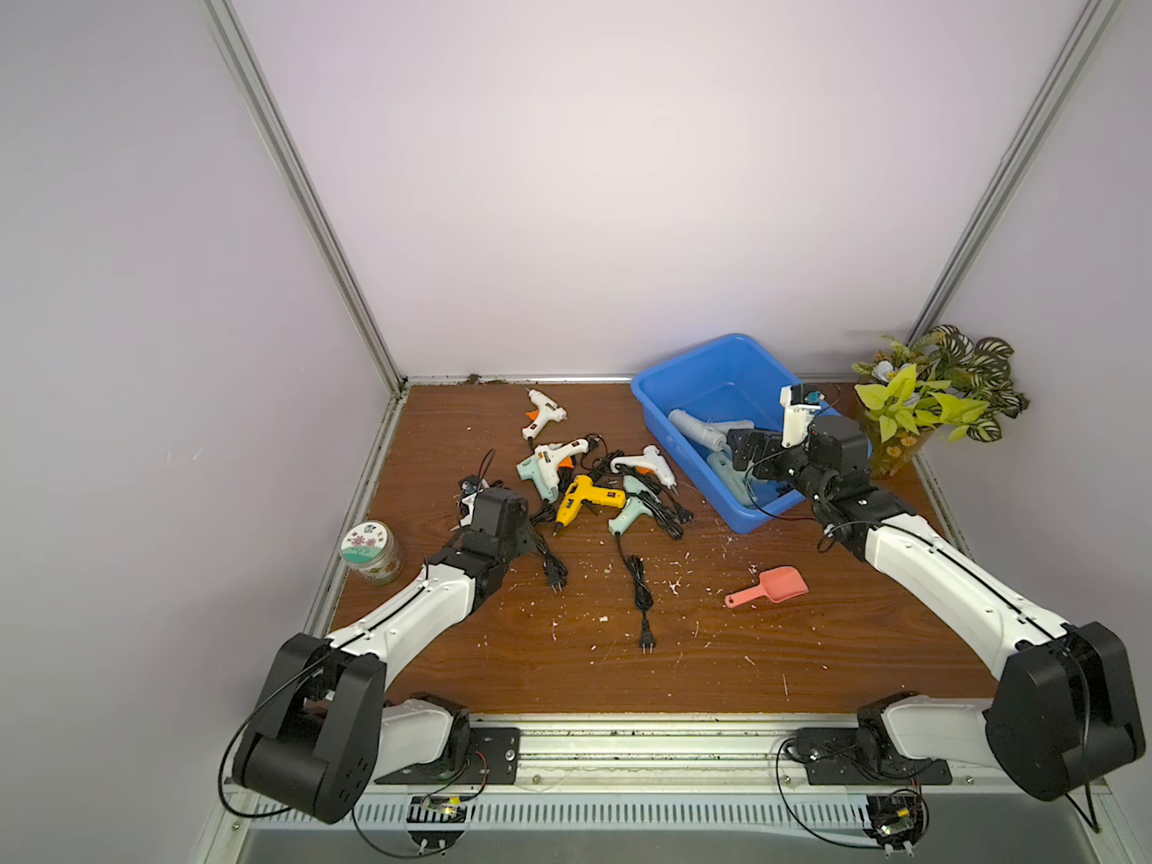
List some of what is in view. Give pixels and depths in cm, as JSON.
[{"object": "small mint glue gun", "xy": [636, 506], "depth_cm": 99.3}, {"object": "small white glue gun", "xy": [547, 410], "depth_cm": 117.4}, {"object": "black power cord with plug", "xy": [644, 597], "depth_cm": 89.7}, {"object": "pink plastic scoop", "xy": [785, 582], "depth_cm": 91.2}, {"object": "potted green plant", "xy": [902, 391], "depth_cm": 87.2}]
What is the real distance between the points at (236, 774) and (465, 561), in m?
0.281
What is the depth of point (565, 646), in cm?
86.1
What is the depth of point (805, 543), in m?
0.975
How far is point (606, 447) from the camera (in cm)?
109.6
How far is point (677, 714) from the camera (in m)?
0.795
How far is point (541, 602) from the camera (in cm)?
90.5
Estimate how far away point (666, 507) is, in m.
1.005
